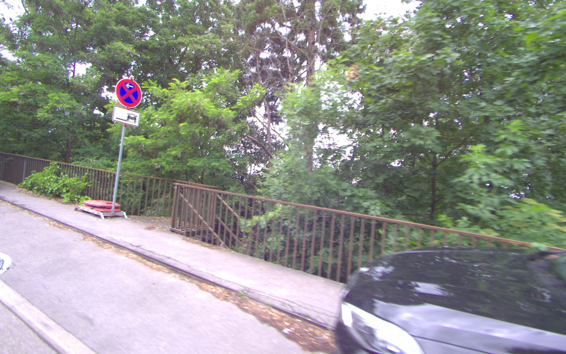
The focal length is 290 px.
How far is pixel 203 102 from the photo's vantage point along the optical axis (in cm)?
694

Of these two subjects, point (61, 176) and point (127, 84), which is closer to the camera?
point (127, 84)

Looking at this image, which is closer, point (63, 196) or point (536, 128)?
point (536, 128)

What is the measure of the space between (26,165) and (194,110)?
664 cm

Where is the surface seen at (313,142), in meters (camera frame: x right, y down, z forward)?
(0.61, -0.84, 6.00)

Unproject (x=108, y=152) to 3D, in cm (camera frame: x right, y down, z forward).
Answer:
(-826, -148, 1365)

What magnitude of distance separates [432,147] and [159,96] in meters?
7.28

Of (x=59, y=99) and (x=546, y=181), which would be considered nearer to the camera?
(x=546, y=181)

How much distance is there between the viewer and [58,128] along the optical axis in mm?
9645

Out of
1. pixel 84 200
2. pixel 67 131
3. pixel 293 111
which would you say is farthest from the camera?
pixel 67 131

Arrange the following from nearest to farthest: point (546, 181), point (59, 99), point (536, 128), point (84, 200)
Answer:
point (536, 128) < point (546, 181) < point (84, 200) < point (59, 99)

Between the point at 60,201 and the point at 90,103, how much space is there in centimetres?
642

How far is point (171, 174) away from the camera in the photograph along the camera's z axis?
834 cm

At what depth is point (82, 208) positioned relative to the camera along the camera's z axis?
6.59 meters

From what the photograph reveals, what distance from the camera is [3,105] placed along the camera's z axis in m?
9.23

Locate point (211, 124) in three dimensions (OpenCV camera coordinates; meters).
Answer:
(-2.13, -1.69, 8.50)

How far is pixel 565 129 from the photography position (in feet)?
17.6

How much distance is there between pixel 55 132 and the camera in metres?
9.85

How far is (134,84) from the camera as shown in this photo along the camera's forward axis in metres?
6.39

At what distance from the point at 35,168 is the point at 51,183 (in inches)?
77.9

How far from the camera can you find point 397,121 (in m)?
4.82

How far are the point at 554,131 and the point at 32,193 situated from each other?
12.5 m

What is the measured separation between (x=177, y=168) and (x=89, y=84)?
553 cm
